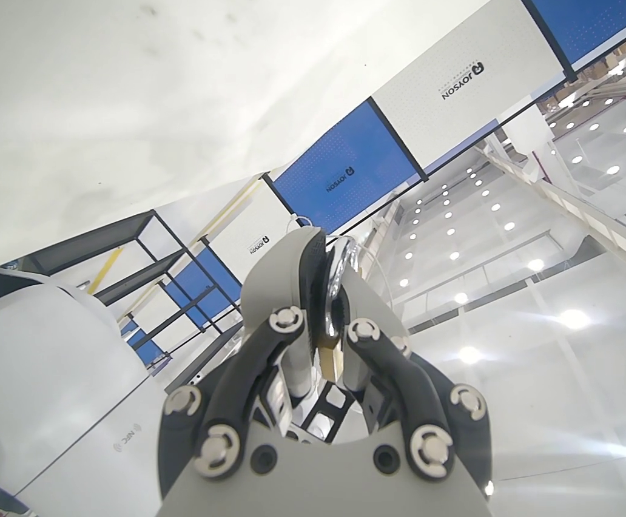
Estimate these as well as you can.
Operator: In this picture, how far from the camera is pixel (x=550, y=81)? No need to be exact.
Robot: 216 cm
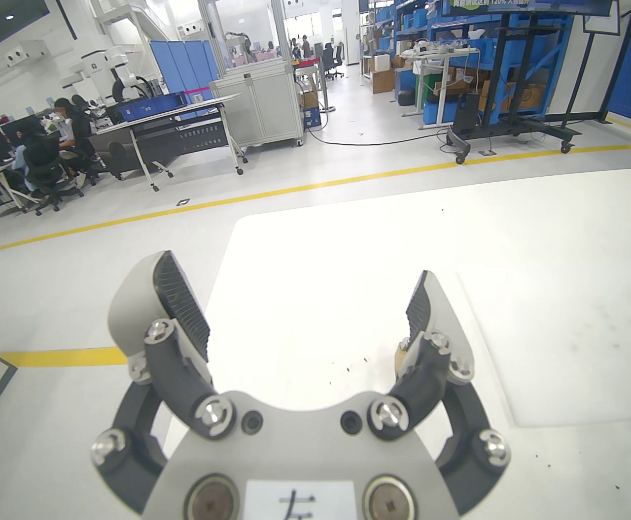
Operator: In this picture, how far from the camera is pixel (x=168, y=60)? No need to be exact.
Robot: 514 cm
